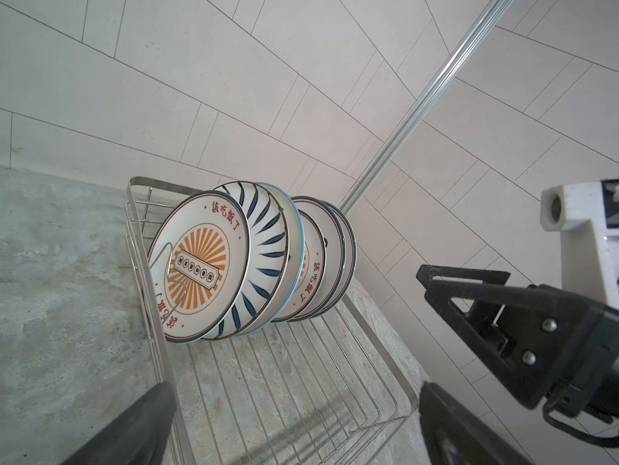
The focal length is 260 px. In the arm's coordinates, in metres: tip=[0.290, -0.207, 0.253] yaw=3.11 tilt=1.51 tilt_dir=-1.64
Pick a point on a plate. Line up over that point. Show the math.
Plate: at (198, 254)
Where the gripper would land: below the picture
Offset right in the picture: about -0.057 m
Offset up in the picture: about 0.232 m
Picture right, in the arm's axes = (cos(yaw), sin(yaw)) = (cos(3.11), sin(3.11)) = (-1.000, 0.032)
Picture up, in the arm's axes = (-sin(yaw), cos(yaw)) = (-0.032, -1.000)
Move = offset right * picture right + offset up * picture up = -0.057 * (-1.000, 0.032) + 0.232 * (-0.032, -1.000) = (0.050, -0.234) m
Target = tip + move = (0.290, -0.207) + (0.050, -0.234) = (0.340, -0.441) m
Distance to move = sqrt(0.050^2 + (-0.234)^2) = 0.239 m
Lined up already (within 0.02 m)? 0.239 >= 0.02, so no
